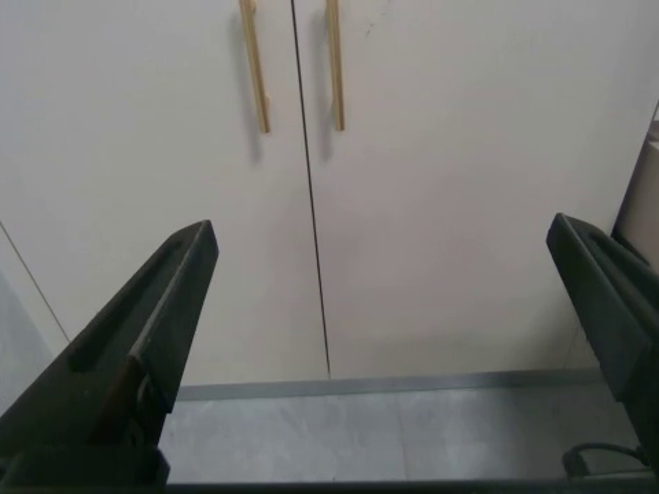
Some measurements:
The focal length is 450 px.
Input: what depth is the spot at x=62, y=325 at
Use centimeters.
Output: 65.7
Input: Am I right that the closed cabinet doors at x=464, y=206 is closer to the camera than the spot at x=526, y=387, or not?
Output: Yes.
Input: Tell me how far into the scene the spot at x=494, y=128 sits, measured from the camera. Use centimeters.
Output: 49.5
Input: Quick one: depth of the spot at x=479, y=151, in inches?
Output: 20.2
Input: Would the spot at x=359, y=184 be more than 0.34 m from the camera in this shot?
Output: Yes.
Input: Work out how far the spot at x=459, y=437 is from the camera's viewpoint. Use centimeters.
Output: 78.4
